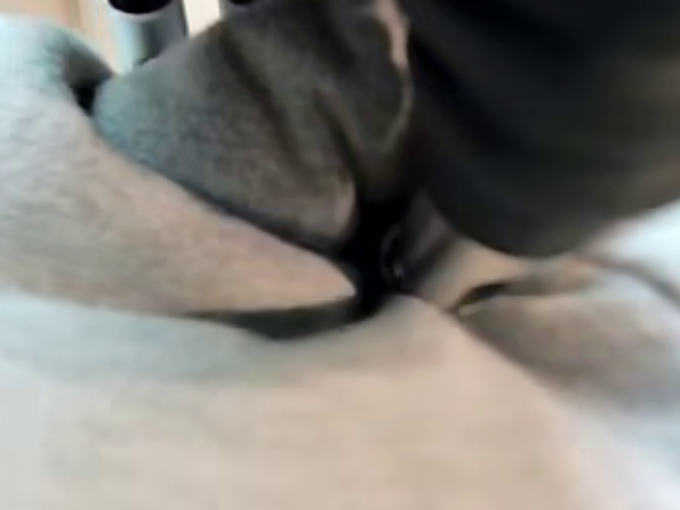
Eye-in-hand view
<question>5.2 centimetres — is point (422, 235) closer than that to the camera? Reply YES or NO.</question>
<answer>NO</answer>
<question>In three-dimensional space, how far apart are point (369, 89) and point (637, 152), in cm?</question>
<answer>~4.9 centimetres</answer>
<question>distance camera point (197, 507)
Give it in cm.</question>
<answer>~11.1 centimetres</answer>
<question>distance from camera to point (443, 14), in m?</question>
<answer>~0.072 metres</answer>
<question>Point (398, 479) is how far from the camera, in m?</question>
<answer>~0.117 metres</answer>
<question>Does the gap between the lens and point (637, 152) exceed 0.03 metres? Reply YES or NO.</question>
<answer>YES</answer>
